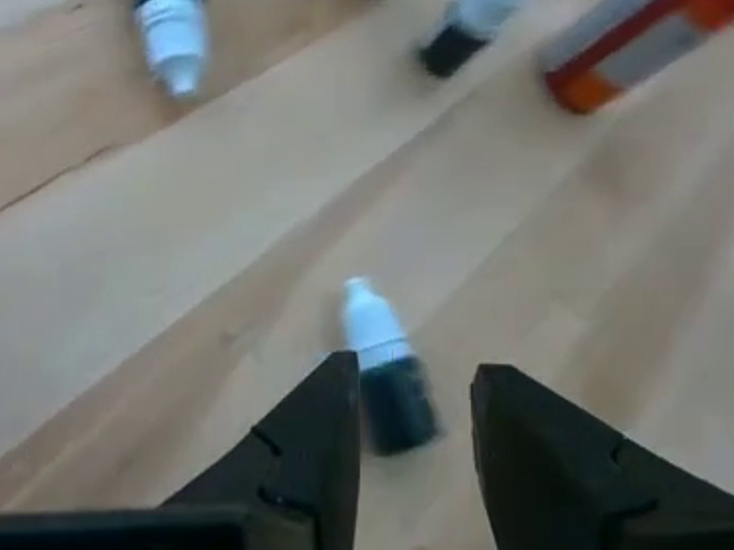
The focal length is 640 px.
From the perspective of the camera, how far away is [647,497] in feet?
0.20

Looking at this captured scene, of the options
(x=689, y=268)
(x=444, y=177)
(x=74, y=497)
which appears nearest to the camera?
(x=74, y=497)

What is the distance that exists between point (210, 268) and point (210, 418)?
39 mm

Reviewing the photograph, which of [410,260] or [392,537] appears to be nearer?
[392,537]

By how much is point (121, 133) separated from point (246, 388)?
2.97 inches

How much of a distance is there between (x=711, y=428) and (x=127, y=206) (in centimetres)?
22.4

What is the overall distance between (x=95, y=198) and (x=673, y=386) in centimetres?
21.1

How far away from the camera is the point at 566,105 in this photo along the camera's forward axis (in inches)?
9.86

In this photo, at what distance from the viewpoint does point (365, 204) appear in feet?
0.65

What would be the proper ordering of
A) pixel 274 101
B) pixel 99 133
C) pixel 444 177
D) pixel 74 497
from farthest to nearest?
1. pixel 444 177
2. pixel 274 101
3. pixel 99 133
4. pixel 74 497

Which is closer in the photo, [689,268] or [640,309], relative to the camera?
[640,309]

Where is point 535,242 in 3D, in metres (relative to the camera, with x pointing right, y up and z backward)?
(0.060, 0.012, -0.228)

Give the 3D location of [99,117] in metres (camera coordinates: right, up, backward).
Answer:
(-0.070, 0.042, -0.168)

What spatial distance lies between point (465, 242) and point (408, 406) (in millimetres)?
68

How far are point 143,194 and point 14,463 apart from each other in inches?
2.80

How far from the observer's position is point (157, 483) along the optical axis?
15.2 centimetres

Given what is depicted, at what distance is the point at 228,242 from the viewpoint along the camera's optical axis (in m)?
0.18

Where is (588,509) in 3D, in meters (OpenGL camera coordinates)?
(0.022, -0.024, -0.065)

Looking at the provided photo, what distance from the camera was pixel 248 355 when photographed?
0.17 meters

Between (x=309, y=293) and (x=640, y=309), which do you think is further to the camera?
(x=640, y=309)

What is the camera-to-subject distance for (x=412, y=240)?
0.669 feet

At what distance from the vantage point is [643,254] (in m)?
0.25

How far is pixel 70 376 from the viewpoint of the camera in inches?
5.88
